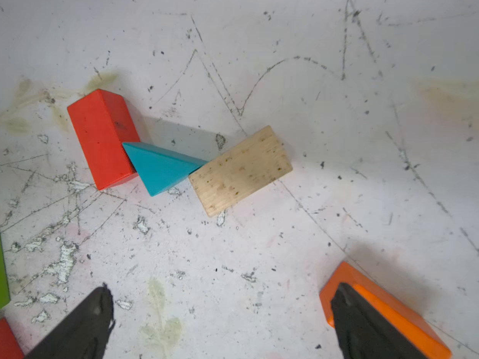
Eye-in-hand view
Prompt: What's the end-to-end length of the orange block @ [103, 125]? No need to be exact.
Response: 61 millimetres

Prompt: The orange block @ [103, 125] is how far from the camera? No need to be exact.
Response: 175 millimetres

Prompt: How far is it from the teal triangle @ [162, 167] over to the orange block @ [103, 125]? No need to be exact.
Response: 49 millimetres

